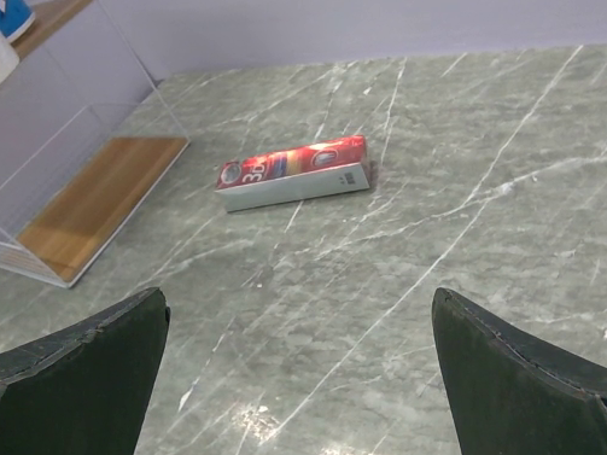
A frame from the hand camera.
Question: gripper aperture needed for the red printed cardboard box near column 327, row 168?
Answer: 6.5 cm.

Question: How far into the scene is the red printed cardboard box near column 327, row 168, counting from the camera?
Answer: 55.5 cm.

